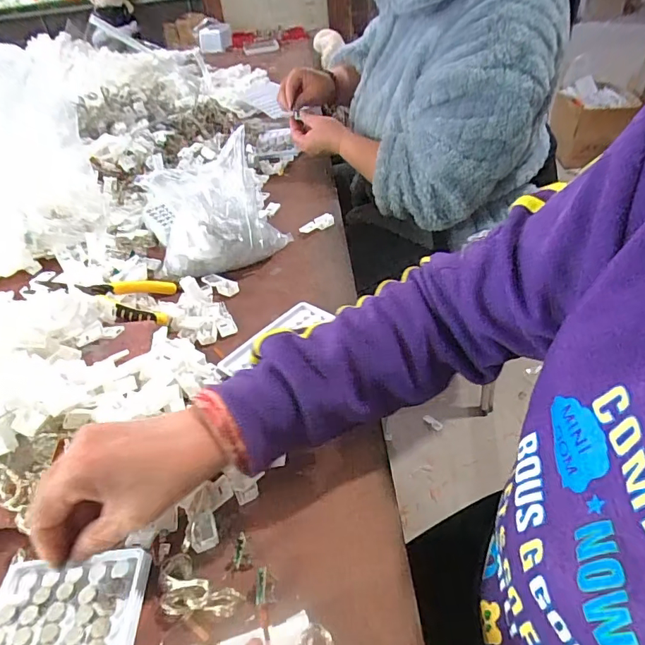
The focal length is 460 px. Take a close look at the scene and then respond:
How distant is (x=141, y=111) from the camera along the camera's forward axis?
2.964 feet

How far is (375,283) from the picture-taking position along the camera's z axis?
899mm

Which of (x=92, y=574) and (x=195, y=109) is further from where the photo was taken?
(x=195, y=109)

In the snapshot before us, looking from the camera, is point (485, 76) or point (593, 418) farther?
point (485, 76)

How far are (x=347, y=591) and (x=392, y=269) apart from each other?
657 mm

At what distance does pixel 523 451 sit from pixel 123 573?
0.898ft

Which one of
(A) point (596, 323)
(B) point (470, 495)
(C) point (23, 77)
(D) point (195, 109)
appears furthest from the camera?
(B) point (470, 495)

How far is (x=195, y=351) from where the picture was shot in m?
0.47

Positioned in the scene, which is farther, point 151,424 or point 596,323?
point 151,424

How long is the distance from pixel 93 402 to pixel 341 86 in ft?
2.62

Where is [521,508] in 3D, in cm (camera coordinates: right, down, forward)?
(11.4, 10.7, 26.6)

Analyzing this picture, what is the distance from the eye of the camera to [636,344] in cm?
21.2

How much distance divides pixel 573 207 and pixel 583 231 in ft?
0.05

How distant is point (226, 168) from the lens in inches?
23.33

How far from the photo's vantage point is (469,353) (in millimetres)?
346

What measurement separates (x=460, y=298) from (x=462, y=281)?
12 millimetres

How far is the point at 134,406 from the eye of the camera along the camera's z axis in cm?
37.0

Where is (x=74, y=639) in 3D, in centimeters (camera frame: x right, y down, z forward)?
(-15.0, 19.2, 28.1)

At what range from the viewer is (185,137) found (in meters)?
0.94

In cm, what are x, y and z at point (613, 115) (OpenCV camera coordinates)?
(146.6, -104.3, 233.4)

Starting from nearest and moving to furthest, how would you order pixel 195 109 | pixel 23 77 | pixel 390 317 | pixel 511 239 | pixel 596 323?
pixel 596 323 → pixel 511 239 → pixel 390 317 → pixel 23 77 → pixel 195 109

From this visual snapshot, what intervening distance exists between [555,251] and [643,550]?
0.495 ft

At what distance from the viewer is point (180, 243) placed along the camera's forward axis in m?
0.59
